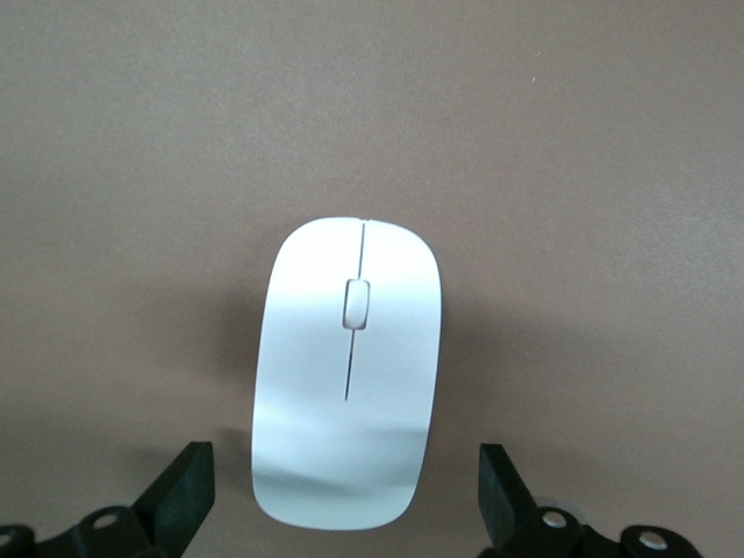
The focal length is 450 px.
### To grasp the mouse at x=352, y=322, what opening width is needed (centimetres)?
5.9 cm or so.

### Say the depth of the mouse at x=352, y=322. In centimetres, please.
I'd estimate 14.6 cm.

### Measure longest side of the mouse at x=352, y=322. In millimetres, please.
Maybe 112 mm.

